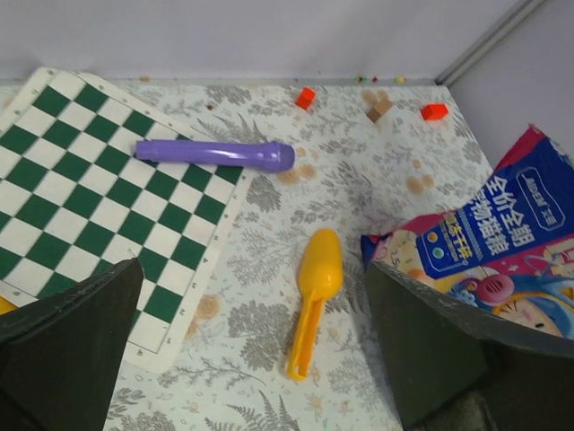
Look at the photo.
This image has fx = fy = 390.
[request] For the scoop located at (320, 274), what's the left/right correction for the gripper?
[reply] Right: 88 mm
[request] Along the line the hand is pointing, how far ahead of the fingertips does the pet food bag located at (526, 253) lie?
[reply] ~147 mm
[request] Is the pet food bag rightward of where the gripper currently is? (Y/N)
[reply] Y
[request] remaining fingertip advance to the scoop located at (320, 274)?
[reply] ~200 mm
